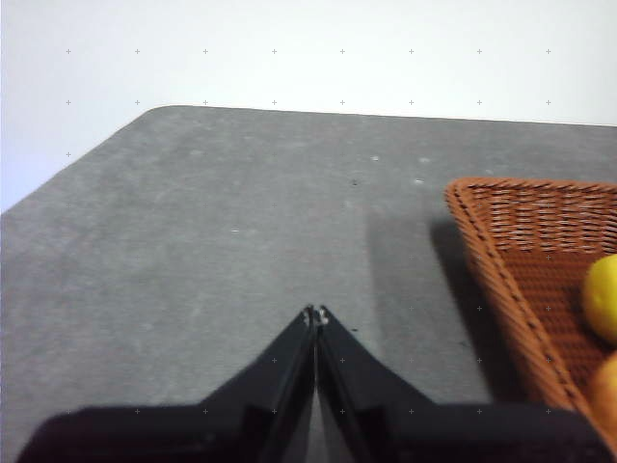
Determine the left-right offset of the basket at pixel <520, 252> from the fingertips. Right: 0.176 meters.
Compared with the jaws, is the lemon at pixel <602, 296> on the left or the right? Right.
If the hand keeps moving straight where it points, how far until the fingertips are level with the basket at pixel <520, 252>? 0.233 meters.
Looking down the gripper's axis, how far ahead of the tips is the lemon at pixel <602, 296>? 0.127 meters.
